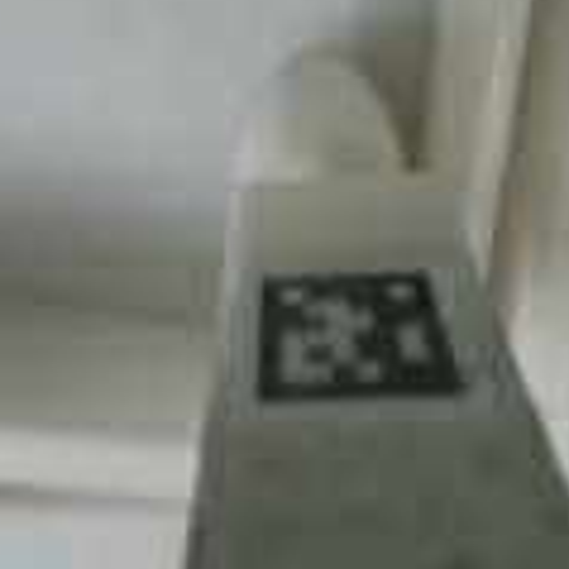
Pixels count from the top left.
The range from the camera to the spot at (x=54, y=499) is 5.5 in.
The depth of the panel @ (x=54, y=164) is 5.8 in.
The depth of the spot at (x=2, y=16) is 5.5 in.
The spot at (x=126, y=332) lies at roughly 6.1 in from the camera.
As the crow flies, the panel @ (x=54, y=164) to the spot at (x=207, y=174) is 1.2 in.
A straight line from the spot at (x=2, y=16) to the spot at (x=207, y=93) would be 1.5 in long.
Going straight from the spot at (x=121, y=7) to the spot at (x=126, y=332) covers 1.5 in.
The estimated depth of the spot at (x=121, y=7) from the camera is 5.5 in.
